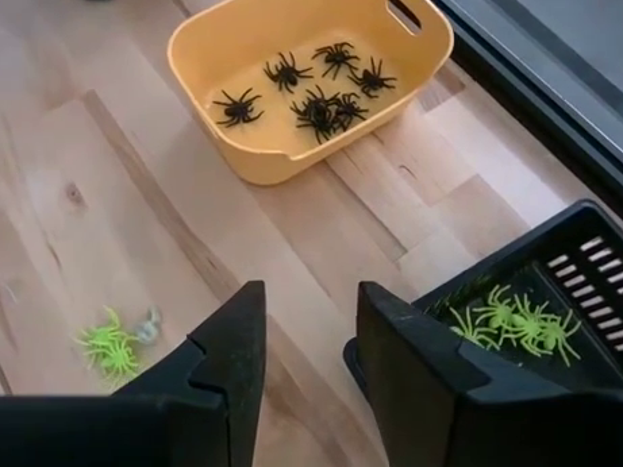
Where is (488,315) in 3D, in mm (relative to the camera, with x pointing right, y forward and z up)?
(99, 256, -46)

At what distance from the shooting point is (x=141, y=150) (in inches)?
11.09

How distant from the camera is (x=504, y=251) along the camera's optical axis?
22.3 centimetres

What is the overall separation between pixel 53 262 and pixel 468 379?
0.26 metres

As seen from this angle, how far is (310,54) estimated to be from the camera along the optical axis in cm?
31.4

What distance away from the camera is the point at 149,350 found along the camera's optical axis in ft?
0.78

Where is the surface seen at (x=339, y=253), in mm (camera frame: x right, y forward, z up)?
(16, 269, -12)

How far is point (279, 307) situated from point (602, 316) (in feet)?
0.58

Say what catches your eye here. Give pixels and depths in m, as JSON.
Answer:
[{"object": "yellow-green spider", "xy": [107, 344], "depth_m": 0.233}]

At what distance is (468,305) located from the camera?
0.843 ft

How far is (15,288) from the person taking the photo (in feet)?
0.80

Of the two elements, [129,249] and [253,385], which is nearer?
[253,385]

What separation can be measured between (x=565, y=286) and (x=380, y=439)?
5.42 inches

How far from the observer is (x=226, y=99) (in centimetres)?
29.4

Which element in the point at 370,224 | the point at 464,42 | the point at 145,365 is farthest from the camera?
the point at 464,42

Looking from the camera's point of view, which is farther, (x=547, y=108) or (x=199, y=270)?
(x=547, y=108)

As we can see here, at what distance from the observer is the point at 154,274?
25.4 centimetres

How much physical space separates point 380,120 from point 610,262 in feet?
0.48
